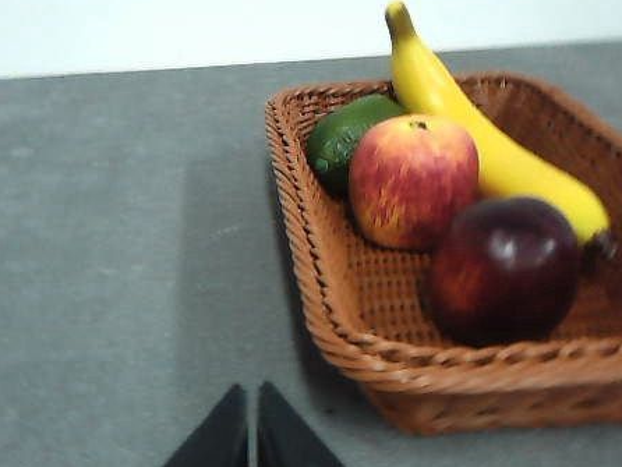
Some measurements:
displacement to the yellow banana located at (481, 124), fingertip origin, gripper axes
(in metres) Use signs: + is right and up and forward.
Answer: [+0.138, +0.008, +0.283]
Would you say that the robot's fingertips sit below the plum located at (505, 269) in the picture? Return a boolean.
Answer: True
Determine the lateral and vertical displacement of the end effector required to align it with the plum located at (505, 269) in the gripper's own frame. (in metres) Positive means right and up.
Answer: [+0.101, -0.027]
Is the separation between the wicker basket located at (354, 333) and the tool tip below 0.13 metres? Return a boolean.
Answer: True
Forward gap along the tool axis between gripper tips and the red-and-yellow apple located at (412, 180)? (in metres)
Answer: 0.210
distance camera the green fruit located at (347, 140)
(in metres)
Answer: 0.384
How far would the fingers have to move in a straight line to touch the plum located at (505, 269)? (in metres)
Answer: 0.170
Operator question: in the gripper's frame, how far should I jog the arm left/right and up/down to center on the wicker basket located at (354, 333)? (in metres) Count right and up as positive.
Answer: [+0.034, -0.033]
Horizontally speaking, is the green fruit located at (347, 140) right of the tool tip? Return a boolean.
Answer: True
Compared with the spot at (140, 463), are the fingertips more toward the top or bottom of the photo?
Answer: Top
